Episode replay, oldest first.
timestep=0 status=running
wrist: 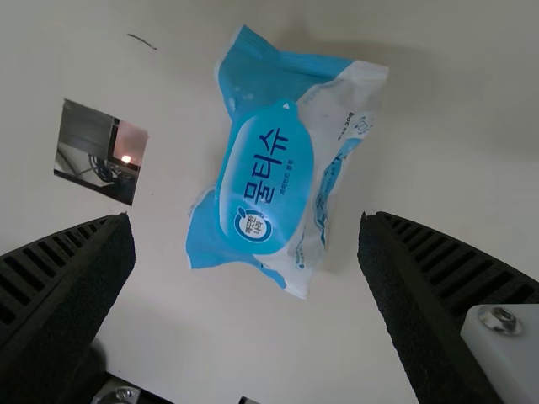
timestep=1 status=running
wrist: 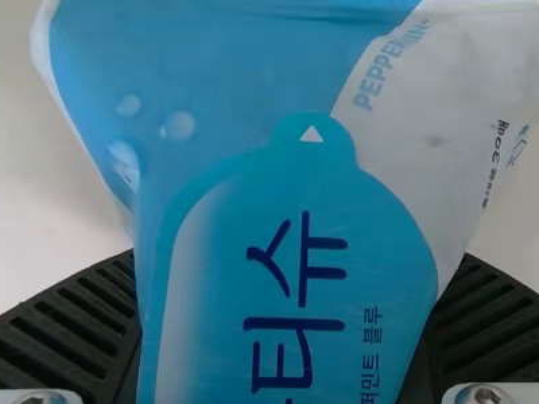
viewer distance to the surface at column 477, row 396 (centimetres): 6.1
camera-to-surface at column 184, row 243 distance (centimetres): 7.0
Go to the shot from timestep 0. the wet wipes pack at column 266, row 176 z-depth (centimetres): 15.6
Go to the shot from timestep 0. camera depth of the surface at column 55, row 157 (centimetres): 25.4
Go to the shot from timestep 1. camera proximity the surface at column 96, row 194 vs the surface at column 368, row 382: surface at column 368, row 382
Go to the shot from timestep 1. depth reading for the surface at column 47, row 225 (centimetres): 14.7
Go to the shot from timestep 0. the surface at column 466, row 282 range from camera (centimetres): 7.7
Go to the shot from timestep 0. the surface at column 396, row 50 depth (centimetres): 19.2
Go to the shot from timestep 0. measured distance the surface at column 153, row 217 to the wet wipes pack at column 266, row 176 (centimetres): 12.9
